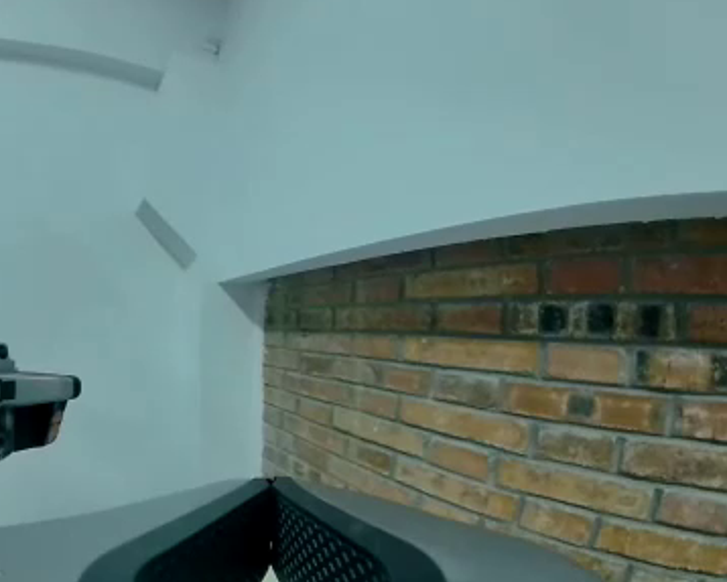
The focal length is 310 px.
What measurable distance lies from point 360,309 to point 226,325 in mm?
415

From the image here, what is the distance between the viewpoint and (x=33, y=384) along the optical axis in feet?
0.548

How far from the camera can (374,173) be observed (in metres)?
0.467

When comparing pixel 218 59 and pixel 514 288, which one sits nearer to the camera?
pixel 514 288

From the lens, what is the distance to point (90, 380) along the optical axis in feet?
1.945

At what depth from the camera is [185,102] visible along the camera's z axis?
78.0cm

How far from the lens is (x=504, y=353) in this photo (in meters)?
0.471

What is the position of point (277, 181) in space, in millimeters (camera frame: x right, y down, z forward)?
(-175, -239, 628)

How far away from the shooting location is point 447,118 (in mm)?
395

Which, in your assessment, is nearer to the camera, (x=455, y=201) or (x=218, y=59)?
(x=455, y=201)

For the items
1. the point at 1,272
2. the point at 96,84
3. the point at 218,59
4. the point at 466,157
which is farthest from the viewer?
the point at 218,59

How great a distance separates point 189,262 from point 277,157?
41.6 centimetres

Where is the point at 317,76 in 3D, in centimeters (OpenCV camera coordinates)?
(-7.0, -44.0, 56.9)

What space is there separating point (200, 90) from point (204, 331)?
2.561ft

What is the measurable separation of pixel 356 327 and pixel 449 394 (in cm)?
24.1

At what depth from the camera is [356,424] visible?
62.8 cm

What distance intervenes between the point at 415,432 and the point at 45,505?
101.1 centimetres

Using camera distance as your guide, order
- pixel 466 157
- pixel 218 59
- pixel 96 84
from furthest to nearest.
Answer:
pixel 218 59, pixel 96 84, pixel 466 157

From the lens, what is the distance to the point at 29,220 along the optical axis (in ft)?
1.668

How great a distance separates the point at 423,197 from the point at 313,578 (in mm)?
415

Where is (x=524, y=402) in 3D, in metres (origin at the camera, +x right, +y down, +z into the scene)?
(0.249, 0.158, 0.439)

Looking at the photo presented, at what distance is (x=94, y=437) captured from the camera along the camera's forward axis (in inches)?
22.52

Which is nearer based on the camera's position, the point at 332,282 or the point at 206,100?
the point at 332,282
